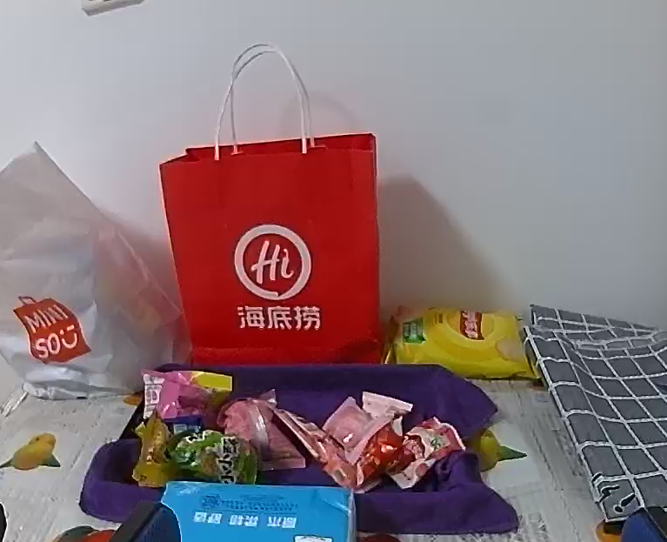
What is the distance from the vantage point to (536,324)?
636mm

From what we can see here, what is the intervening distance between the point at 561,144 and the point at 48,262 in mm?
622

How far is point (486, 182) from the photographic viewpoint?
65.5 cm

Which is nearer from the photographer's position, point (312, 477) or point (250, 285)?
point (312, 477)

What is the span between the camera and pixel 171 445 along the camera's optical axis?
432 millimetres

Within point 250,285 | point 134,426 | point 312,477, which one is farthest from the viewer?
point 250,285

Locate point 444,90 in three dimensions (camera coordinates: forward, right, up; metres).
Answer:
(0.622, 0.129, 0.225)

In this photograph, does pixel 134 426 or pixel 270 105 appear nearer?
pixel 134 426

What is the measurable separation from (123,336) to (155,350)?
0.047m

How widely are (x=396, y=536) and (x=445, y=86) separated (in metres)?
0.504

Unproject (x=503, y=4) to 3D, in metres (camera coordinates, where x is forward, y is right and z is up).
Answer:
(0.579, 0.194, 0.335)

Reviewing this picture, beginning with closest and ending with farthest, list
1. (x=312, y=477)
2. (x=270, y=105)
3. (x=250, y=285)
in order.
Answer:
(x=312, y=477)
(x=250, y=285)
(x=270, y=105)

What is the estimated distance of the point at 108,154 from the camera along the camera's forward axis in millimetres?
671

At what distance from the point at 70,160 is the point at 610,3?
737 mm

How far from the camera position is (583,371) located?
546 mm

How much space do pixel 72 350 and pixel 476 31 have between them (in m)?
0.610

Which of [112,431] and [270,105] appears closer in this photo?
[112,431]

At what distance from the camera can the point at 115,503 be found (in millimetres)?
419

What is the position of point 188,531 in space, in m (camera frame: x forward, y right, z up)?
(0.345, -0.110, -0.183)

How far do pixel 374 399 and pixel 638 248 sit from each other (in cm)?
43.6

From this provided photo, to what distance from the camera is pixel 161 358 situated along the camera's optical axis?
0.628 meters

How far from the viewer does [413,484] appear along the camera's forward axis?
1.395 ft

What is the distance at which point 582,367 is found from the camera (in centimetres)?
55.5
